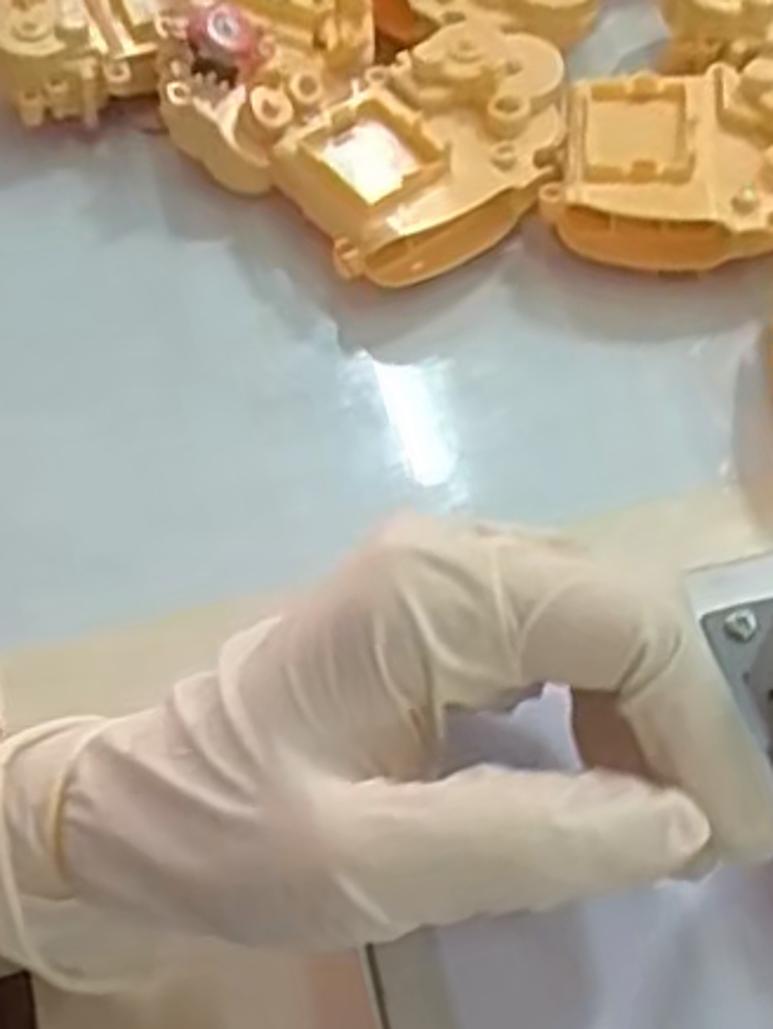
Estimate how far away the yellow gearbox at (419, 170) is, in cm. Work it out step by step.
Opposite edges: (316, 230), (560, 54)
Physical size ≈ 10.0 cm
Apparent size = sqrt((560 - 316)^2 + (230 - 54)^2) = 301 px
Focal length ≈ 1330 px
Depth = focal length * physical size / apparent size = 1330 * 10.0 / 301 = 44.2 cm
